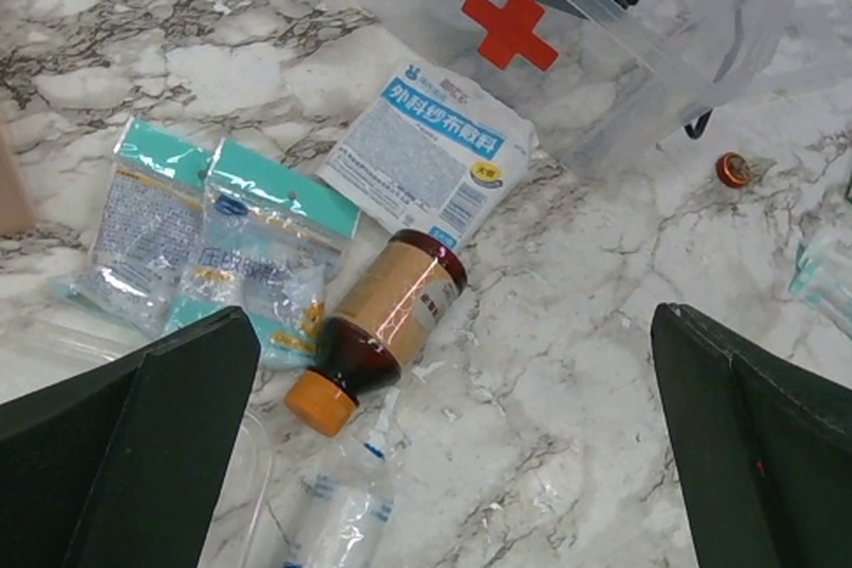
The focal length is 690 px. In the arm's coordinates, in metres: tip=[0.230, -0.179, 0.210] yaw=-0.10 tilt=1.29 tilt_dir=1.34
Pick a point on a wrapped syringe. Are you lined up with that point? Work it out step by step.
Wrapped syringe: pixel (314, 567)
Going straight down, the gripper lands at: (311, 414)
Error right in the picture ≈ 0.008 m
Error up in the picture ≈ -0.059 m
Picture right, in the arm's axes = (cos(yaw), sin(yaw)) = (cos(-0.10), sin(-0.10)) = (0.995, -0.100)
Picture up, in the arm's axes = (-sin(yaw), cos(yaw)) = (0.100, 0.995)
Move = error right × picture right + error up × picture up = 0.008 × (0.995, -0.100) + (-0.059) × (0.100, 0.995) = (0.002, -0.060) m
Target = tip + move = (0.230, -0.179) + (0.002, -0.060) = (0.232, -0.239) m
Length of the move = √(0.002² + (-0.060)²) = 0.060 m
Lined up (within 0.02 m)? 0.060 ≥ 0.02, so no
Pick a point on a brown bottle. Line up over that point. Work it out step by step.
Brown bottle: pixel (384, 322)
Going straight down, the gripper lands at: (311, 414)
Error right in the picture ≈ 0.027 m
Error up in the picture ≈ 0.040 m
Picture right, in the arm's axes = (cos(yaw), sin(yaw)) = (cos(-0.10), sin(-0.10)) = (0.995, -0.100)
Picture up, in the arm's axes = (-sin(yaw), cos(yaw)) = (0.100, 0.995)
Move = error right × picture right + error up × picture up = 0.027 × (0.995, -0.100) + 0.040 × (0.100, 0.995) = (0.031, 0.037) m
Target = tip + move = (0.230, -0.179) + (0.031, 0.037) = (0.261, -0.142) m
Length of the move = √(0.031² + 0.037²) = 0.048 m
Already lined up (within 0.02 m)? 0.048 ≥ 0.02, so no
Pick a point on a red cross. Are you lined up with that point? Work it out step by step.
Red cross: pixel (509, 30)
Going straight down, the gripper lands at: (311, 414)
Error right in the picture ≈ 0.081 m
Error up in the picture ≈ 0.198 m
Picture right, in the arm's axes = (cos(yaw), sin(yaw)) = (cos(-0.10), sin(-0.10)) = (0.995, -0.100)
Picture up, in the arm's axes = (-sin(yaw), cos(yaw)) = (0.100, 0.995)
Move = error right × picture right + error up × picture up = 0.081 × (0.995, -0.100) + 0.198 × (0.100, 0.995) = (0.100, 0.189) m
Target = tip + move = (0.230, -0.179) + (0.100, 0.189) = (0.330, 0.010) m
Length of the move = √(0.100² + 0.189²) = 0.214 m
Lined up (within 0.02 m)? 0.214 ≥ 0.02, so no
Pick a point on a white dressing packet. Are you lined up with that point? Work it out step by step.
White dressing packet: pixel (427, 151)
Going straight down, the gripper lands at: (311, 414)
Error right in the picture ≈ 0.054 m
Error up in the picture ≈ 0.144 m
Picture right, in the arm's axes = (cos(yaw), sin(yaw)) = (cos(-0.10), sin(-0.10)) = (0.995, -0.100)
Picture up, in the arm's axes = (-sin(yaw), cos(yaw)) = (0.100, 0.995)
Move = error right × picture right + error up × picture up = 0.054 × (0.995, -0.100) + 0.144 × (0.100, 0.995) = (0.068, 0.138) m
Target = tip + move = (0.230, -0.179) + (0.068, 0.138) = (0.298, -0.041) m
Length of the move = √(0.068² + 0.138²) = 0.154 m
Lined up (within 0.02 m)? 0.154 ≥ 0.02, so no
